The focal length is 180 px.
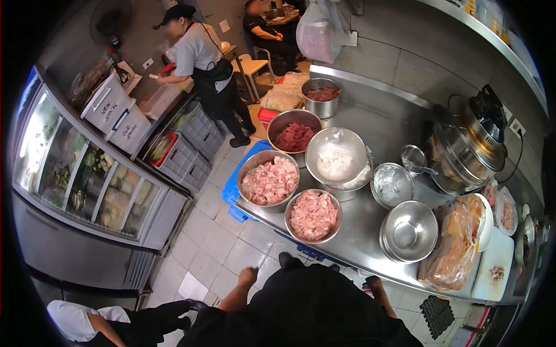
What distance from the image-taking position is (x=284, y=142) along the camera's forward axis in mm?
667

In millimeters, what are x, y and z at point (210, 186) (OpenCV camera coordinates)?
(-805, 119, 1804)

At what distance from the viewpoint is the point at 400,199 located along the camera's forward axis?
540 millimetres

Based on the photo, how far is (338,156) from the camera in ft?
1.701

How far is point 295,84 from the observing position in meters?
0.997

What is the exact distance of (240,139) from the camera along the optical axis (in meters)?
1.783

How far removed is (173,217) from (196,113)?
107.1cm

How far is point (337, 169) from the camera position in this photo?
50.5cm

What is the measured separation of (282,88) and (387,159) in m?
0.729

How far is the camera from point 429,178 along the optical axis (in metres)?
0.592

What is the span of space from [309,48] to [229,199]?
882mm

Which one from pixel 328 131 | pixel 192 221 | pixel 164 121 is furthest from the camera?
pixel 192 221

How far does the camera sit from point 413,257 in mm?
334

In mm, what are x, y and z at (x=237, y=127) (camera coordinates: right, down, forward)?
(-466, -478, 1677)

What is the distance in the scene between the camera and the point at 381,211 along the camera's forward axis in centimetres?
66.1

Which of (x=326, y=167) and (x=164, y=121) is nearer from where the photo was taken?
(x=326, y=167)

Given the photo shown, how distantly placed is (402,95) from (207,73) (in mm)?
1237

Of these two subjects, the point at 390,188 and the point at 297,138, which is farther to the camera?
the point at 297,138

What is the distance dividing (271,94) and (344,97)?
1.400 feet

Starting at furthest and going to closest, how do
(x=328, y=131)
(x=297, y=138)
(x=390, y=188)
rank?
(x=297, y=138), (x=390, y=188), (x=328, y=131)

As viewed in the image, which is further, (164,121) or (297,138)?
(164,121)

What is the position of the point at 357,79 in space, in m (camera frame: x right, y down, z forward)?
(0.529, -0.700, 1.084)

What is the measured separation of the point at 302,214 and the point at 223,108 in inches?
49.68
